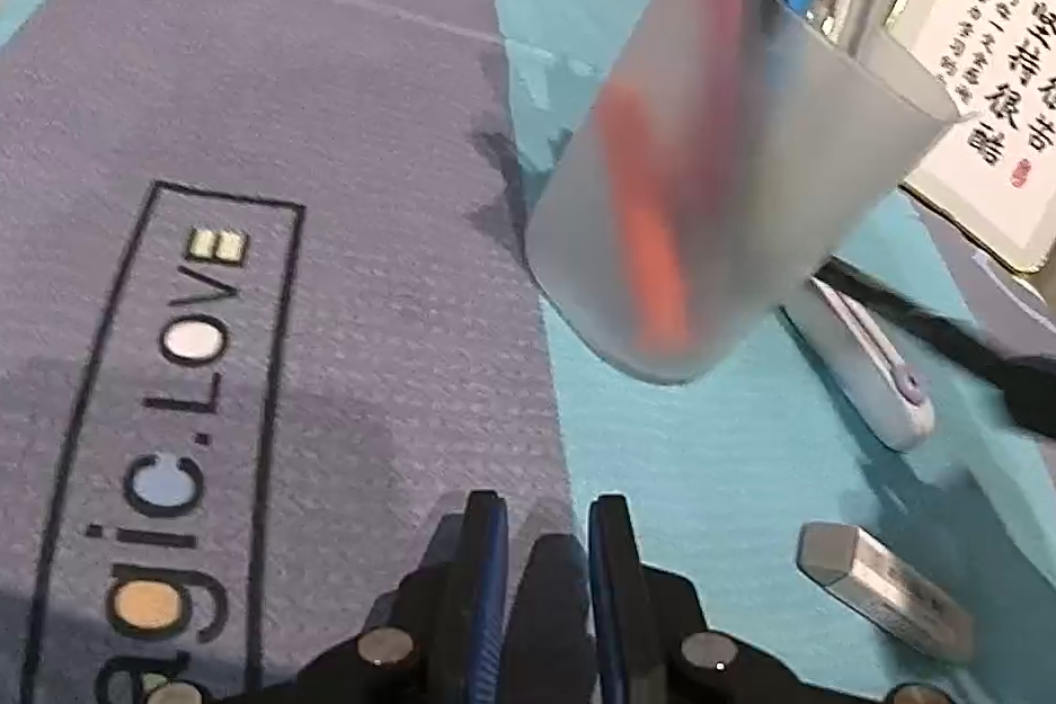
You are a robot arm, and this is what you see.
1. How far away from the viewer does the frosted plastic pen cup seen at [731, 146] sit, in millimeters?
131 mm
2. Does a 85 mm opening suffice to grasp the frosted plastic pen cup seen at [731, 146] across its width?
yes
